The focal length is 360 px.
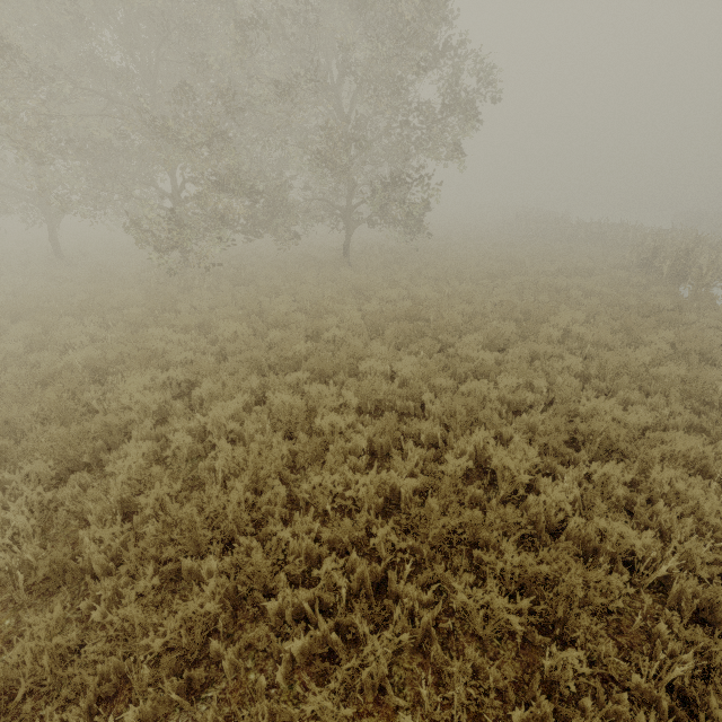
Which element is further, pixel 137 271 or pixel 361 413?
pixel 137 271

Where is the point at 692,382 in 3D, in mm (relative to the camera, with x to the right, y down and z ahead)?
(6535, 434, 7125)

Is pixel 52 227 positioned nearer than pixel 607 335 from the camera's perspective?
No

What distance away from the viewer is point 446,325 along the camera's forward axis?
33.6 ft

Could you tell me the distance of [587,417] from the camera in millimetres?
6105

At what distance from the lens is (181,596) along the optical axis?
371 cm

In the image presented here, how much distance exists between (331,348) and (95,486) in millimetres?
5244

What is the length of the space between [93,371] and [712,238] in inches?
1226

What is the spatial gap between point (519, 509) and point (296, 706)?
3140 millimetres

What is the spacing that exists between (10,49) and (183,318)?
7.70 m

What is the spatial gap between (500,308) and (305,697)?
10419 millimetres

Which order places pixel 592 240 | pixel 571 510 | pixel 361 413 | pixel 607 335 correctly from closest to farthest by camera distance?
1. pixel 571 510
2. pixel 361 413
3. pixel 607 335
4. pixel 592 240

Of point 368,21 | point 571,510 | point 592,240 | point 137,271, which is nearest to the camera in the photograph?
point 571,510

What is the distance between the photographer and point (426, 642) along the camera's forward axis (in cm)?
336

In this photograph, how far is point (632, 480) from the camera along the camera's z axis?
5.03 metres

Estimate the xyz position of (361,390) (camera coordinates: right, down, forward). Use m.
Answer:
(0.01, 0.54, 6.54)

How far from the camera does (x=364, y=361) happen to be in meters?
7.71

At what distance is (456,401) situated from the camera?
611 cm

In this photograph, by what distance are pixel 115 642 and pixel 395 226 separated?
18432mm

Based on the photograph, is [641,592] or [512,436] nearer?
[641,592]

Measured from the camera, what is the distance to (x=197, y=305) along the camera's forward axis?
11.2 m

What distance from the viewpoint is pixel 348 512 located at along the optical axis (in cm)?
469
